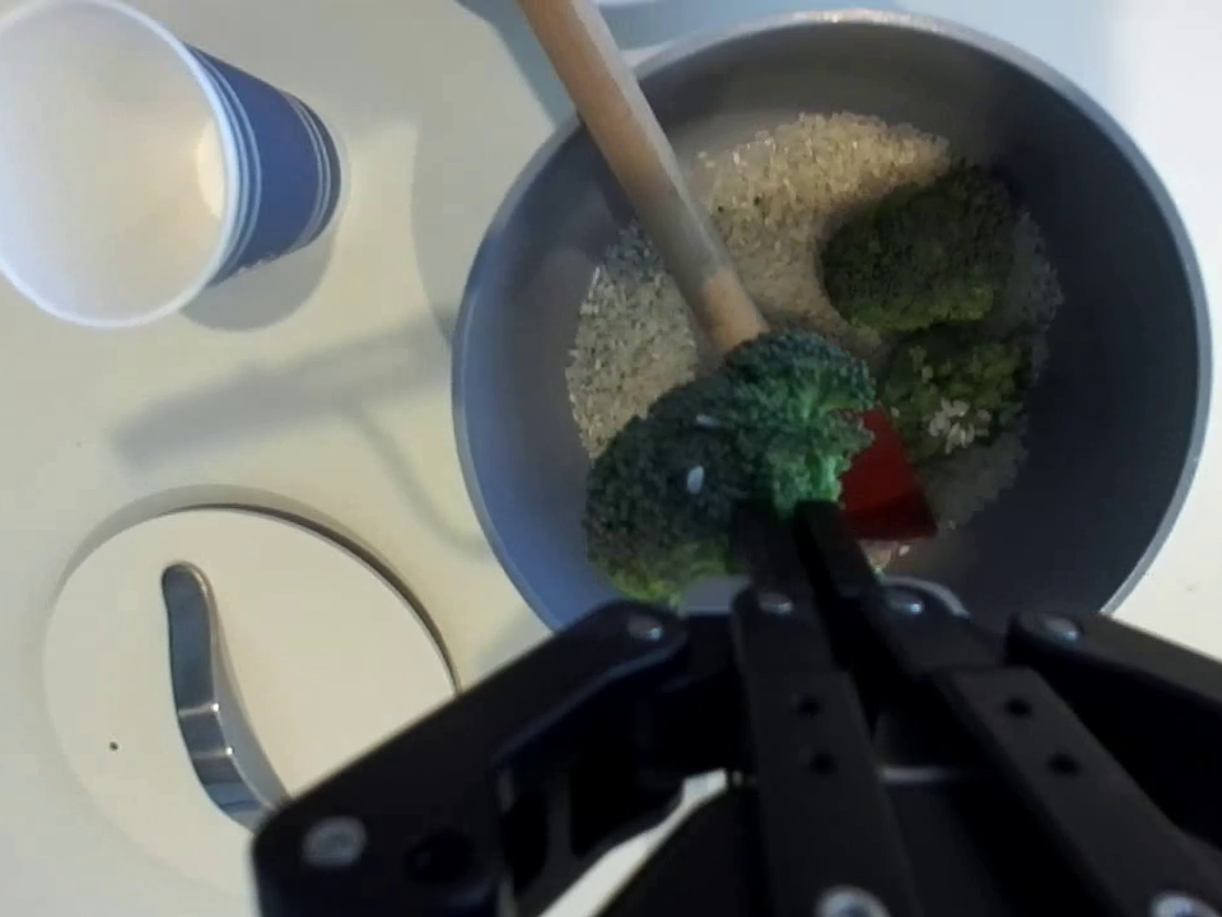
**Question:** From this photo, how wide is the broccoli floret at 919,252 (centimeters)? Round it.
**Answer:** 7 cm

